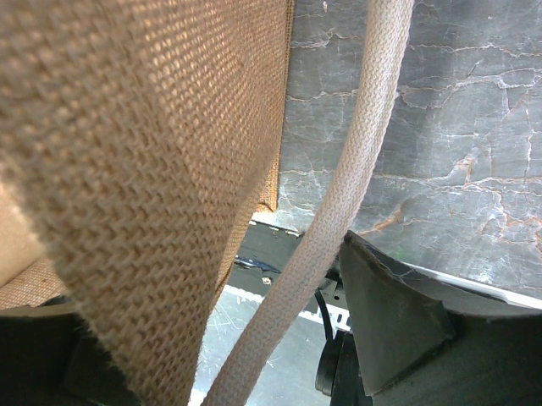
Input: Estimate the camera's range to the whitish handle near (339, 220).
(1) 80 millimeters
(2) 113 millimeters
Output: (2)
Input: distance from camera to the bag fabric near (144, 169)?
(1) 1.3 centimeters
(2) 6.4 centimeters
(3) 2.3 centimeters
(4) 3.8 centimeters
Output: (2)
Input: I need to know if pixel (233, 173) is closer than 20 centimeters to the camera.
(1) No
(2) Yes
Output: (2)
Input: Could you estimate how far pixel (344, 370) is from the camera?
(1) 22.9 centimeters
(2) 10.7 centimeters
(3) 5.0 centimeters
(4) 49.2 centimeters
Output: (1)
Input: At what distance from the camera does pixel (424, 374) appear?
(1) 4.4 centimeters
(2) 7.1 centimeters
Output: (2)
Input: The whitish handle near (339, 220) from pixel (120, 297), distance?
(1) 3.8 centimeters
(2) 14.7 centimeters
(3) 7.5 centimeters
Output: (3)
